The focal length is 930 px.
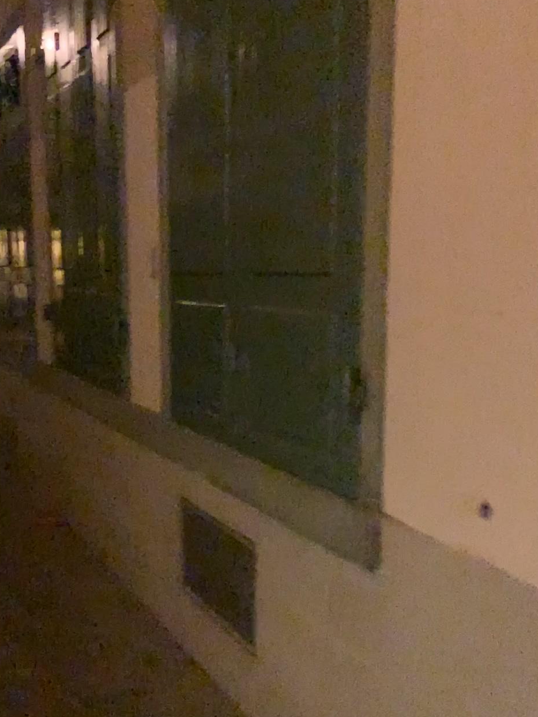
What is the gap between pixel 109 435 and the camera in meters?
4.45

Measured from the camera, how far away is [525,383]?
5.85ft

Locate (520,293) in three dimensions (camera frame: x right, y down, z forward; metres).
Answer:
(0.47, -0.12, 1.79)

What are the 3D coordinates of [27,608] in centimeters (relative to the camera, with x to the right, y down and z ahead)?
(-103, 107, 387)

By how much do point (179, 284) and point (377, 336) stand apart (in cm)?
134

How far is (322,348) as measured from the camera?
252 cm

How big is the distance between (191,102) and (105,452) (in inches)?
76.9

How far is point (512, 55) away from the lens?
176 cm

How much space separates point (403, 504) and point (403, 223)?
2.16 feet

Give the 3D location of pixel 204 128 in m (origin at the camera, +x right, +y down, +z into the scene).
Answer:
(-0.22, -0.79, 3.19)

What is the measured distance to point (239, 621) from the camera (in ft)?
10.2

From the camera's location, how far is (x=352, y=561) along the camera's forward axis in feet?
7.78

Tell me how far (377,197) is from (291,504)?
0.89m

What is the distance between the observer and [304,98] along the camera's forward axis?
2.55m

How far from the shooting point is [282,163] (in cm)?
267

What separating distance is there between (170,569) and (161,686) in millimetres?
603

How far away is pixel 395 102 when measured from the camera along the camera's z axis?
85.4 inches

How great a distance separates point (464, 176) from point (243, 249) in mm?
1128
